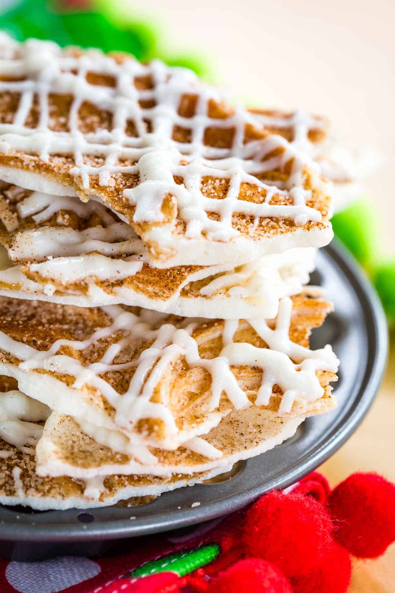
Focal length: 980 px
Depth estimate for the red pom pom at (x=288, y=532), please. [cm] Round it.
about 22 cm

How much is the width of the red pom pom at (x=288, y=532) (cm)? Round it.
about 2 cm

